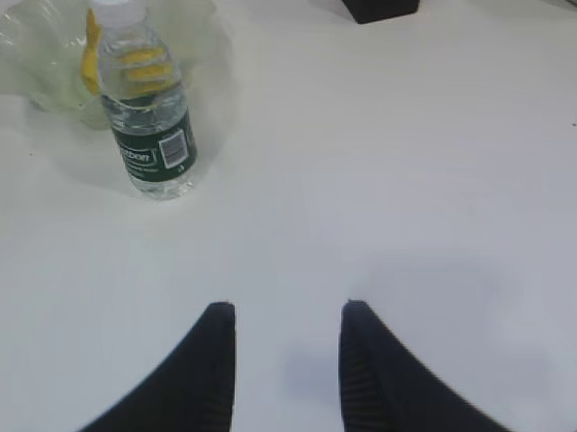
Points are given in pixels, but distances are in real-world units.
Distance (point (184, 2), point (122, 212)) - 24 cm
distant one of point (416, 179), point (246, 40) - point (246, 40)
point (152, 308) camera distance - 37 cm
direct distance point (152, 308)–point (416, 179) - 24 cm
range to point (242, 205) - 42 cm
camera-to-point (184, 2) distance - 52 cm
